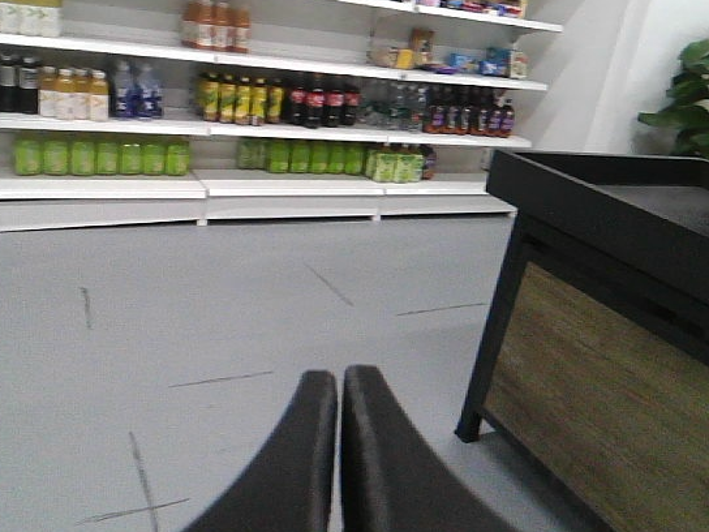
The estimated depth of the surface at (344,391) from the camera is 0.11 m.
The estimated depth of the surface at (683,16) from the camera is 3.14 m.
From the lens, the surface at (664,86) is about 3.30 m away.
From the lens, the surface at (219,82) is about 2.75 m away.
